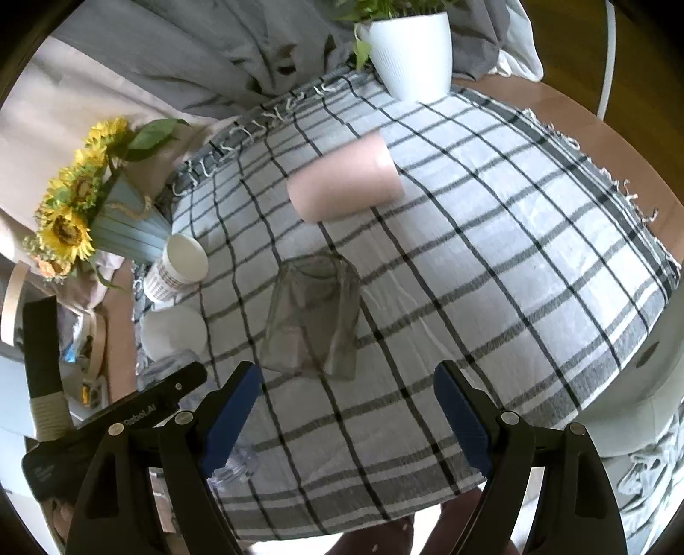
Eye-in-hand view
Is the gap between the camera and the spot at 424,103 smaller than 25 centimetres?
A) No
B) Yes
A)
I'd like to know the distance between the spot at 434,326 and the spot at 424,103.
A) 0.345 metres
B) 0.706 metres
A)
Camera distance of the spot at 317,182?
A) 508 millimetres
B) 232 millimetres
B)
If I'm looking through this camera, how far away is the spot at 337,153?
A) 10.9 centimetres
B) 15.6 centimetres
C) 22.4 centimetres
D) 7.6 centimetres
C)
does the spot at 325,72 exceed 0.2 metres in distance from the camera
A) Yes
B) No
A)
